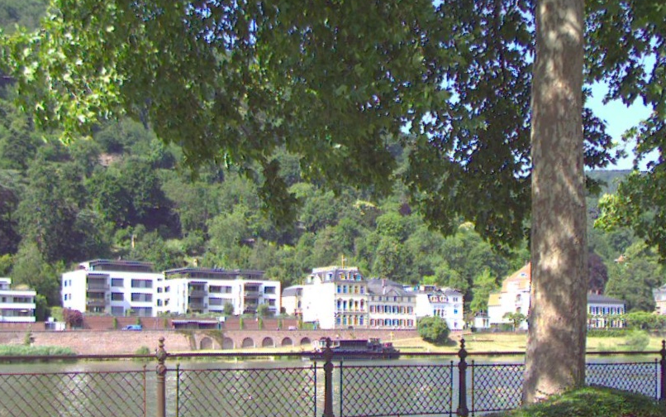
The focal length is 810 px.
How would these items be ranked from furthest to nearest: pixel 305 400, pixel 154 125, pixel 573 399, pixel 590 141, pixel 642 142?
pixel 642 142 → pixel 590 141 → pixel 305 400 → pixel 154 125 → pixel 573 399

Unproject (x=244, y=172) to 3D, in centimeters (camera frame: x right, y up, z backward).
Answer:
(-112, 43, -1026)

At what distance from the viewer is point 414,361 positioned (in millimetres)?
12193

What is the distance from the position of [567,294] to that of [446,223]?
9408mm

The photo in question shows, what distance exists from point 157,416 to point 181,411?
38cm

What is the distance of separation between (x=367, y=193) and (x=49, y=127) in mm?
10438

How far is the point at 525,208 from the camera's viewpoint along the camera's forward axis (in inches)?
369

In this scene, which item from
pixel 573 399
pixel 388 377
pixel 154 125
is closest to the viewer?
pixel 573 399

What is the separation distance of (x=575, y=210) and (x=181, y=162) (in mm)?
4538

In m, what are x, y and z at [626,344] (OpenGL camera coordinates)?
(5.28, -2.37, -14.92)

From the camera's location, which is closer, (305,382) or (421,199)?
(305,382)

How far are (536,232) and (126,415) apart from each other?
522cm

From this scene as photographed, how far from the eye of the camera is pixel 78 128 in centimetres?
785

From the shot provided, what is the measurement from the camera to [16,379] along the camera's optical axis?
8850mm

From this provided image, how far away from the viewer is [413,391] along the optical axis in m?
12.0

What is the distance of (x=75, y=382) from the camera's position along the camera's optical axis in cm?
919

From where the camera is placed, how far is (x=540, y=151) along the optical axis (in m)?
9.19

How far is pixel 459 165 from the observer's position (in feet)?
54.8

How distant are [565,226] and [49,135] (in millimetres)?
5526

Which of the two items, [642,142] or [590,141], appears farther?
[642,142]

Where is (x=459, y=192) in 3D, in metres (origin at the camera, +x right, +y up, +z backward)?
(2.68, 0.31, -17.92)

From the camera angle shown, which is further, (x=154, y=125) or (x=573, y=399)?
(x=154, y=125)

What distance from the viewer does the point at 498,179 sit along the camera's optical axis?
15751 mm
